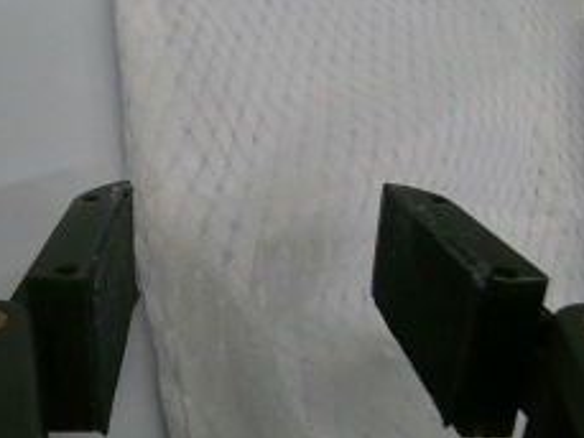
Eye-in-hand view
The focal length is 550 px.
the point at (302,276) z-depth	0.136 m
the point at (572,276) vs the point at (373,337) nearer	the point at (373,337)
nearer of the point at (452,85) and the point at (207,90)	the point at (207,90)
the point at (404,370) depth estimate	0.133 m
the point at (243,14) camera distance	0.166 m
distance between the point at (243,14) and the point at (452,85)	0.077 m
